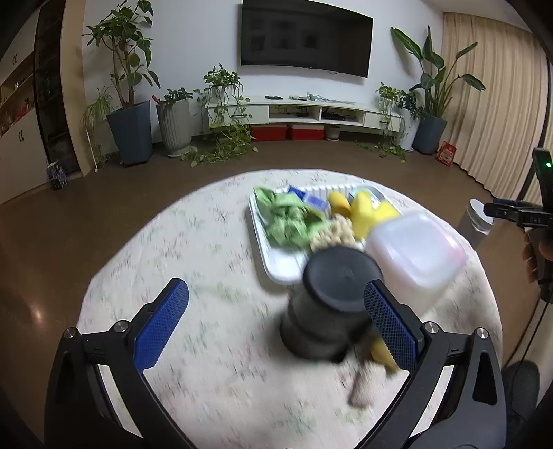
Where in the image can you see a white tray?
[276,265]

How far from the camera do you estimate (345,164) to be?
1.642 metres

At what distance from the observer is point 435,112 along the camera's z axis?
5.854 feet

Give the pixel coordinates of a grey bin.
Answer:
(476, 223)

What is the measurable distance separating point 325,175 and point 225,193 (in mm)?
247

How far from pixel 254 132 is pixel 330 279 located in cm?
190.2

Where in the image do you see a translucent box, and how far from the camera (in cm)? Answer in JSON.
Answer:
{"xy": [414, 251], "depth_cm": 16.2}

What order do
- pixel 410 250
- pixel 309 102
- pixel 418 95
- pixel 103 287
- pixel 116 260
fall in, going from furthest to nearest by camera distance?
1. pixel 418 95
2. pixel 309 102
3. pixel 116 260
4. pixel 103 287
5. pixel 410 250

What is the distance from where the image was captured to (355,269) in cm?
15.7

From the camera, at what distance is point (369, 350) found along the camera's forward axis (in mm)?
200

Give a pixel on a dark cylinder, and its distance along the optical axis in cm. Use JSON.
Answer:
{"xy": [328, 304], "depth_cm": 13.5}

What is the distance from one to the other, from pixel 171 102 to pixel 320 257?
5.618 ft

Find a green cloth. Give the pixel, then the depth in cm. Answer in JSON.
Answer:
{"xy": [288, 219], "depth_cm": 30.9}

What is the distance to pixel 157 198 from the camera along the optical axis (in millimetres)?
1219

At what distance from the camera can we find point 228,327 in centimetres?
22.2

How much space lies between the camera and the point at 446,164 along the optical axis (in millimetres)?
1973

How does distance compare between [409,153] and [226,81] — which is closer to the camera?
[226,81]

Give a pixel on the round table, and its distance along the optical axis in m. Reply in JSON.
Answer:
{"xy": [206, 263], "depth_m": 0.293}

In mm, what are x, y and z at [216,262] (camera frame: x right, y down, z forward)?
(-84, 60, 295)

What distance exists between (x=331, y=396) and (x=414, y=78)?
305.5cm

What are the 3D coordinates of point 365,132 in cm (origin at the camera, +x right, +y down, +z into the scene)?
(104.2, -101.6, 215.5)

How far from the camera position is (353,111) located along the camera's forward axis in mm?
1914

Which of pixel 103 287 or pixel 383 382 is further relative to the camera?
pixel 103 287
